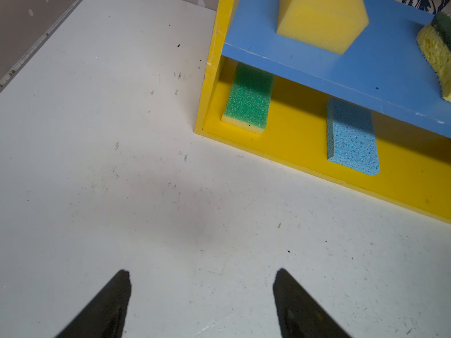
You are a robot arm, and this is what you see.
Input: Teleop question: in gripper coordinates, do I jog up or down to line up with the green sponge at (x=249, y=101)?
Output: Up.
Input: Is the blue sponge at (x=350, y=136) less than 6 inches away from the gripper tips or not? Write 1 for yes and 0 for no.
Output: 0
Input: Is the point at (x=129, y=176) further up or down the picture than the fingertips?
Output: Up.
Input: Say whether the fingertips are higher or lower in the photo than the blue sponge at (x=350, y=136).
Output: Lower.
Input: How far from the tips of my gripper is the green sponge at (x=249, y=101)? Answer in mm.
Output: 267 millimetres.
